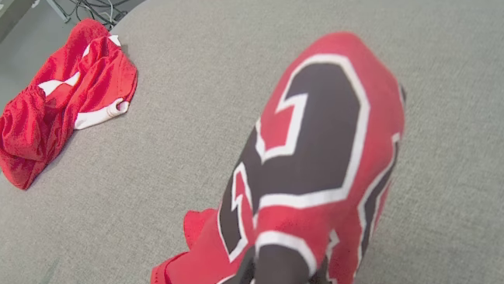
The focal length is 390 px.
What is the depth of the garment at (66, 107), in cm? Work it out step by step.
Real size: about 19.4 cm
Opposite edges: (6, 176), (119, 47)
Size in the image = sqrt((119 - 6)^2 + (176 - 47)^2) = 171 px
Depth = focal length * real size / size in the image = 390 * 19.4 / 171 = 44.2 cm
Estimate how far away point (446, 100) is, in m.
0.25
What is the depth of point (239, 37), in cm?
40.0
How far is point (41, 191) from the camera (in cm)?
41.7
